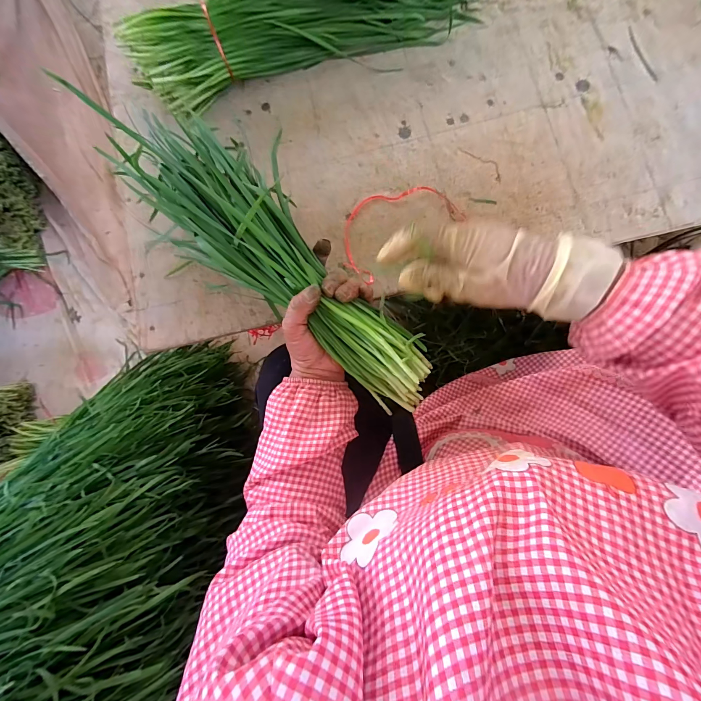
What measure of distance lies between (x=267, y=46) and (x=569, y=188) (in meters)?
0.434

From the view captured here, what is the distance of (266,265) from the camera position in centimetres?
31.0

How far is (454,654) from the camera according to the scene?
0.136 m

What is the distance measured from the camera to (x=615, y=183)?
1.327ft

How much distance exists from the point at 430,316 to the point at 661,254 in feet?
1.838

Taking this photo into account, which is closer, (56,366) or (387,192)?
(387,192)

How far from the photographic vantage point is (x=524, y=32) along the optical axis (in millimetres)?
441

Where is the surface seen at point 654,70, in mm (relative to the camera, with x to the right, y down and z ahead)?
(393, -362, 415)

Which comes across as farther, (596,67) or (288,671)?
(596,67)

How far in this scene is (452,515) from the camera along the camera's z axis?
0.623ft

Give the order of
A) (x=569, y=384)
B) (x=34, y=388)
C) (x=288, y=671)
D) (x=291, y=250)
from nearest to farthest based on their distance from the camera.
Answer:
1. (x=288, y=671)
2. (x=291, y=250)
3. (x=569, y=384)
4. (x=34, y=388)

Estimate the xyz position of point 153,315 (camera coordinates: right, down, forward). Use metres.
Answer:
(-0.271, -0.048, 0.442)

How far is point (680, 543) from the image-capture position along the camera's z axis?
18.1cm

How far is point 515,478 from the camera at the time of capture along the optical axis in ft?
0.644

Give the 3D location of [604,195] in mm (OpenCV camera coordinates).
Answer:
(320, -196, 406)

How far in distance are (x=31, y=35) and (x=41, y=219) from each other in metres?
0.484

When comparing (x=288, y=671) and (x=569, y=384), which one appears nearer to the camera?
(x=288, y=671)

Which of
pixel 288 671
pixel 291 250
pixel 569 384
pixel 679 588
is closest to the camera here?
pixel 288 671

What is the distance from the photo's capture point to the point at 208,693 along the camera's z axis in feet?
0.465

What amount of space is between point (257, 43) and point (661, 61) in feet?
1.719

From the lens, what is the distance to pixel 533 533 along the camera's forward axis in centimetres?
17.2

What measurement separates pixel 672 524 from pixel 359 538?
19.0 centimetres
